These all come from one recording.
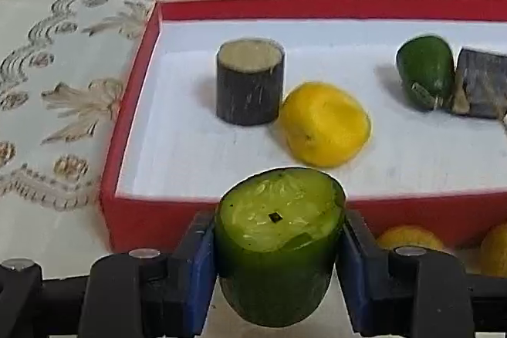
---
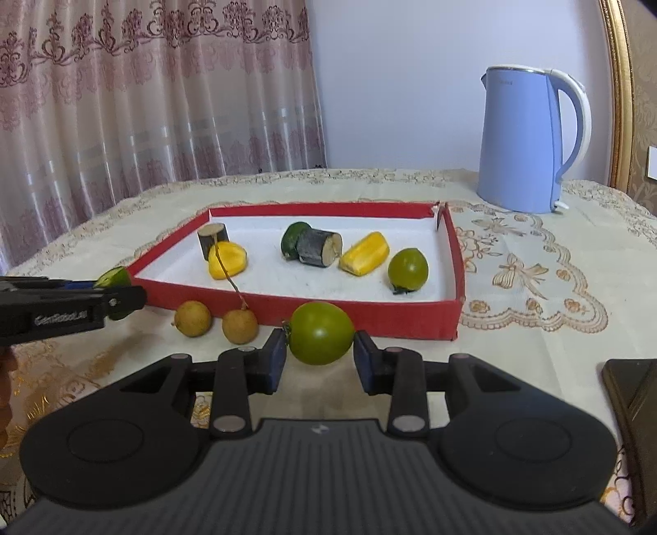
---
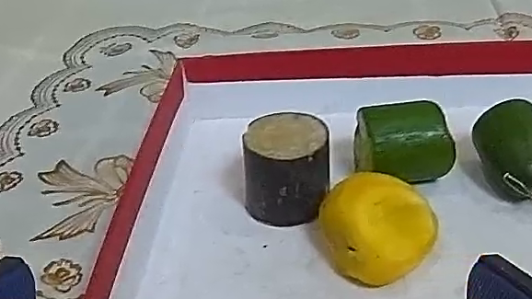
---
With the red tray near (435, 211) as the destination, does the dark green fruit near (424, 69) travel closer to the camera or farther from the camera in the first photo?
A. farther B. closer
B
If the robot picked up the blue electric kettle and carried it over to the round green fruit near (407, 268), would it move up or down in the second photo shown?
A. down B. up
A
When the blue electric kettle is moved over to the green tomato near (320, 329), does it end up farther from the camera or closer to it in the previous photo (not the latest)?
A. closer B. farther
A
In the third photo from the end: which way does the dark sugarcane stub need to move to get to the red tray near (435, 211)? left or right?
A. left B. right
B
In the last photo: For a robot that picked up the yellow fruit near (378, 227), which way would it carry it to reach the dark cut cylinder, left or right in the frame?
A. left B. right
A
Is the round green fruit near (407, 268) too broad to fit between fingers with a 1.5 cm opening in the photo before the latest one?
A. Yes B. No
A
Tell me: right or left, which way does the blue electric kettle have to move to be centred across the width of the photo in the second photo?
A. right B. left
B
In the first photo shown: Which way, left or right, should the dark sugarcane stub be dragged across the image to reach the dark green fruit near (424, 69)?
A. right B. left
A
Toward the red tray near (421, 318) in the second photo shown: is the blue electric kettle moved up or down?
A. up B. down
B
